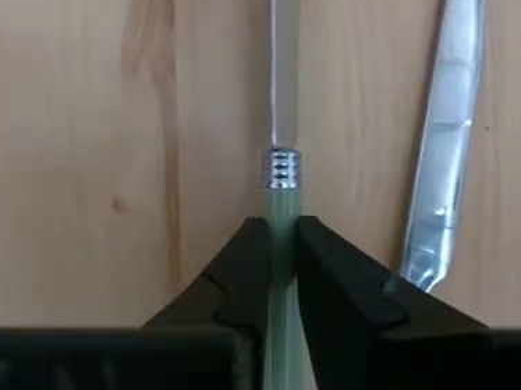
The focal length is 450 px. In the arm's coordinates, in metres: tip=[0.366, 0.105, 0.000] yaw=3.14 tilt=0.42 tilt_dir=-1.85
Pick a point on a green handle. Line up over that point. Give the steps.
Green handle: at (277, 204)
Where the gripper would land: (268, 228)
Error right in the picture ≈ 0.000 m
Error up in the picture ≈ 0.007 m
Picture right, in the arm's axes = (cos(yaw), sin(yaw)) = (cos(3.14), sin(3.14)) = (-1.000, 0.002)
Picture up, in the arm's axes = (-sin(yaw), cos(yaw)) = (-0.002, -1.000)
Move = error right · picture right + error up · picture up = 0.000 · (-1.000, 0.002) + 0.007 · (-0.002, -1.000) = (0.000, -0.007) m
New position = tip + move = (0.366, 0.105) + (0.000, -0.007) = (0.366, 0.098) m
Length of the move = √(0.000² + (-0.007)²) = 0.007 m
Lined up before the move (within 0.02 m)? 0.007 < 0.02, so yes
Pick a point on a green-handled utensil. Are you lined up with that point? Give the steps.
Green-handled utensil: at (275, 71)
Where the gripper would land: (268, 228)
Error right in the picture ≈ 0.001 m
Error up in the picture ≈ 0.042 m
Picture right, in the arm's axes = (cos(yaw), sin(yaw)) = (cos(3.14), sin(3.14)) = (-1.000, 0.002)
Picture up, in the arm's axes = (-sin(yaw), cos(yaw)) = (-0.002, -1.000)
Move = error right · picture right + error up · picture up = 0.001 · (-1.000, 0.002) + 0.042 · (-0.002, -1.000) = (-0.001, -0.042) m
New position = tip + move = (0.366, 0.105) + (-0.001, -0.042) = (0.365, 0.063) m
Length of the move = √((-0.001)² + (-0.042)²) = 0.042 m
Lined up (within 0.02 m)? 0.042 ≥ 0.02, so no
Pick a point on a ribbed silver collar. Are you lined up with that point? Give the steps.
Ribbed silver collar: at (283, 166)
Where the gripper would land: (268, 228)
Error right in the picture ≈ 0.002 m
Error up in the picture ≈ 0.016 m
Picture right, in the arm's axes = (cos(yaw), sin(yaw)) = (cos(3.14), sin(3.14)) = (-1.000, 0.002)
Picture up, in the arm's axes = (-sin(yaw), cos(yaw)) = (-0.002, -1.000)
Move = error right · picture right + error up · picture up = 0.002 · (-1.000, 0.002) + 0.016 · (-0.002, -1.000) = (-0.002, -0.016) m
New position = tip + move = (0.366, 0.105) + (-0.002, -0.016) = (0.364, 0.089) m
Length of the move = √((-0.002)² + (-0.016)²) = 0.016 m
Lined up (within 0.02 m)? 0.016 < 0.02, so yes
